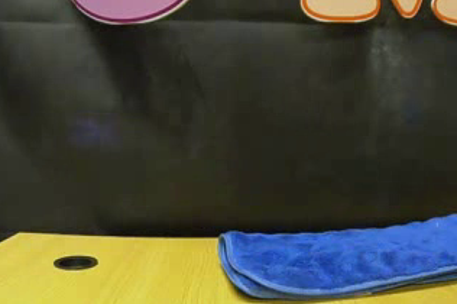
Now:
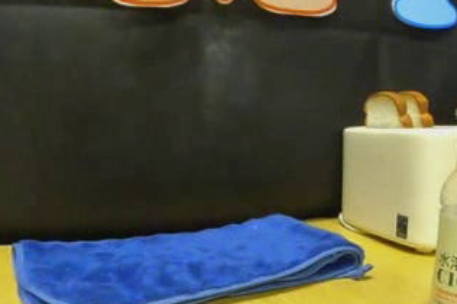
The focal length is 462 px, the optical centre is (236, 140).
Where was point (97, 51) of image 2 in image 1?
[295, 62]
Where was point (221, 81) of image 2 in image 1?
[407, 89]
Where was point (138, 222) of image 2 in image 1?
[330, 219]
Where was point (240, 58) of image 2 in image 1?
[423, 68]
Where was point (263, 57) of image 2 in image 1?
[444, 66]
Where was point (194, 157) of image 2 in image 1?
[385, 160]
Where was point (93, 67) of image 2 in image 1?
[294, 77]
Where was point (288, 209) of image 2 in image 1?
out of view
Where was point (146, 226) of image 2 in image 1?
[338, 223]
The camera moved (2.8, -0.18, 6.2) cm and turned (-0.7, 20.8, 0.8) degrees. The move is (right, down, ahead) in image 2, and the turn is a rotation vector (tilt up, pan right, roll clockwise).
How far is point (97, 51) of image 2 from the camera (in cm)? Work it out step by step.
Match in image 1: (295, 62)
Lens distortion: too large to triangulate
Estimated depth ≈ 55.0 cm
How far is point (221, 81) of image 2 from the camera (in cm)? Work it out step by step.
Match in image 1: (407, 89)
Lens distortion: too large to triangulate
Estimated depth ≈ 61.4 cm
